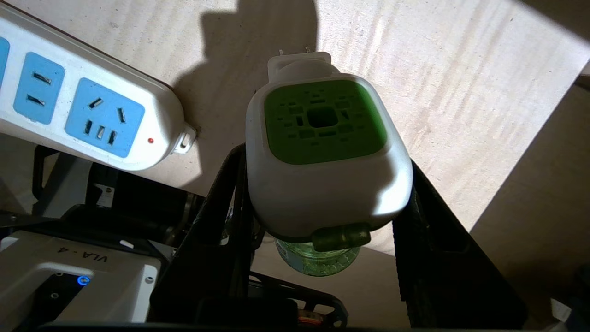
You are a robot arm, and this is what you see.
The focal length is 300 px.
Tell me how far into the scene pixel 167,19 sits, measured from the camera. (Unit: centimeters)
17.0
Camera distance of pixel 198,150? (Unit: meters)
0.200
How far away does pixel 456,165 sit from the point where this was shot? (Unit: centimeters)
21.4
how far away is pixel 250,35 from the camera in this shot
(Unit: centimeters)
17.6
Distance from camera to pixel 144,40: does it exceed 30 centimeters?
no
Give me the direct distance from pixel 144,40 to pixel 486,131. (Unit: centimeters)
23.1
